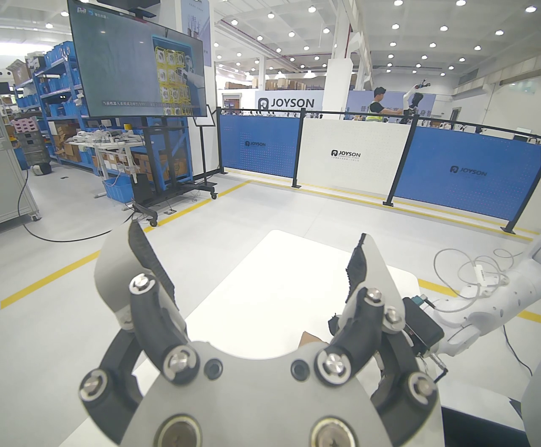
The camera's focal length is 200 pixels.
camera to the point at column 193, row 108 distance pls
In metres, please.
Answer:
About 2.419 metres from the camera.
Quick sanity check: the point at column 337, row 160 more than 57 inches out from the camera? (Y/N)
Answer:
Y
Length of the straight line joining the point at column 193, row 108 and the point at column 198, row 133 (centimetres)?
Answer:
Roughly 86.8 centimetres in a straight line.
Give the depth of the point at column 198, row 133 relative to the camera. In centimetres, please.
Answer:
Close to 326.4 centimetres.
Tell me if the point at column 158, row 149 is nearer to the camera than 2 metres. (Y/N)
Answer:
N
